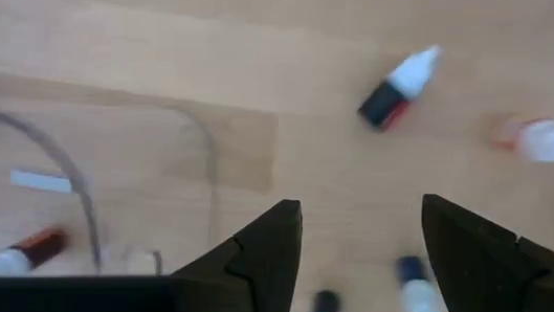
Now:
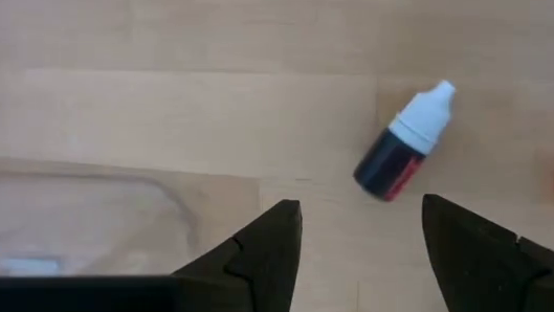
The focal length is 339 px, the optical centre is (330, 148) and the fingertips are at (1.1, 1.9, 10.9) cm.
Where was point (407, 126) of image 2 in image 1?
[400, 77]
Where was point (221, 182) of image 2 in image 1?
[245, 115]
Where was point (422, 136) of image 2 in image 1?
[410, 88]
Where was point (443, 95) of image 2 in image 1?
[426, 58]
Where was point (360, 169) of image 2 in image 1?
[362, 106]
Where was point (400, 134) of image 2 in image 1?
[395, 82]
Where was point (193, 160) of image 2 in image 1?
[223, 94]
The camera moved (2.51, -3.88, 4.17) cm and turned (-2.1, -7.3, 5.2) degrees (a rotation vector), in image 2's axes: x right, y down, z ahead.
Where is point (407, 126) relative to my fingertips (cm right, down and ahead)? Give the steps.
Same point in image 1: (400, 77)
Lens distortion: small
Without the rotation = (400, 77) rotated by (2.1, 7.3, -5.2) degrees = (440, 53)
Disparity in y = 53 - 126 = -73 px
Pixels from centre = 53 - 148 = -95 px
Depth = (focal length * move down - pixels from centre * move ahead) / disparity = (339 * (-3.88) - (-95) * 4.17) / (-73) = (-1315.32 - (-396.15)) / (-73) = -919.17 / (-73) = 12.6 cm
Right of the camera = (x - centre x) * depth / focal length = (407 - 330) * 12.6 / 339 = 2.9 cm
Down from the camera = (y - centre y) * depth / focal length = (126 - 148) * 12.6 / 339 = -0.8 cm
From the fingertips = (right, down, depth) - fingertips = (2.9, -0.8, 12.6) - (1.1, 1.9, 10.9) = (1.8, -2.7, 1.7) cm
Would the fingertips close on that exact spot? no
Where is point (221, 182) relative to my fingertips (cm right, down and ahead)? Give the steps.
Same point in image 1: (245, 115)
Lens distortion: small
Without the rotation = (245, 115) rotated by (2.1, 7.3, -5.2) degrees = (286, 109)
Disparity in y = 109 - 182 = -73 px
Pixels from centre = 109 - 148 = -39 px
Depth = (focal length * move down - pixels from centre * move ahead) / disparity = (339 * (-3.88) - (-39) * 4.17) / (-73) = (-1315.32 - (-162.63)) / (-73) = -1152.69 / (-73) = 15.8 cm
Right of the camera = (x - centre x) * depth / focal length = (221 - 330) * 15.8 / 339 = -5.1 cm
Down from the camera = (y - centre y) * depth / focal length = (182 - 148) * 15.8 / 339 = 1.6 cm
From the fingertips = (right, down, depth) - fingertips = (-5.1, 1.6, 15.8) - (1.1, 1.9, 10.9) = (-6.2, -0.3, 4.9) cm
Would the fingertips close on that exact spot? no
